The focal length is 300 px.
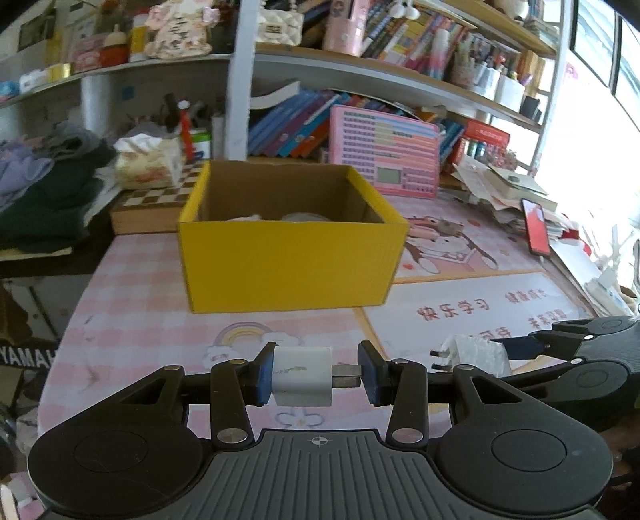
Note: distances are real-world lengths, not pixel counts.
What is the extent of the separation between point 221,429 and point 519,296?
543mm

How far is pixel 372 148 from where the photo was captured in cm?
68.6

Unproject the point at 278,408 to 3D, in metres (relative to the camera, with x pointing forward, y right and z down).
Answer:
(0.248, -0.039, 0.118)

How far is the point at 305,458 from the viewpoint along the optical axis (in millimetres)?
54

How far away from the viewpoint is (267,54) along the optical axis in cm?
52.8

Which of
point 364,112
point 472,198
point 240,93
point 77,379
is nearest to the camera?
point 77,379

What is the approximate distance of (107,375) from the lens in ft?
0.758

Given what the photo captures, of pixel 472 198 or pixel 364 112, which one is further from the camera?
pixel 472 198

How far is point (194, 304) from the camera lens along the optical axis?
1.006 feet

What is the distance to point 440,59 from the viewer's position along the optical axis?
59.0 centimetres

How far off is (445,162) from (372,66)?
39.6 centimetres

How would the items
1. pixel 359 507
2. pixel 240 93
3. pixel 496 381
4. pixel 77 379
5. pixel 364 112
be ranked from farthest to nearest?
pixel 364 112, pixel 240 93, pixel 77 379, pixel 496 381, pixel 359 507

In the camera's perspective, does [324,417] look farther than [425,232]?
No

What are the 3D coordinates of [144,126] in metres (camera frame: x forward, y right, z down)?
(0.557, -0.424, -0.358)

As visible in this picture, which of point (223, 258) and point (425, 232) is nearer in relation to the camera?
point (223, 258)

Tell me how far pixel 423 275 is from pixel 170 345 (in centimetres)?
37.3

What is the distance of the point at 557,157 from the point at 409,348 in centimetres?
151.2

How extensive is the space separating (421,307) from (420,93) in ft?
2.616

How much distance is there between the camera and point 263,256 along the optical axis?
29.1cm

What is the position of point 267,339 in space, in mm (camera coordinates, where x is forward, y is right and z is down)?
(311, -57, 67)

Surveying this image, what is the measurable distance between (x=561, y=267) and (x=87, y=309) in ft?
3.063

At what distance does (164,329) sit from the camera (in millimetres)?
295

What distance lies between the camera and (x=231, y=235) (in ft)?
0.876
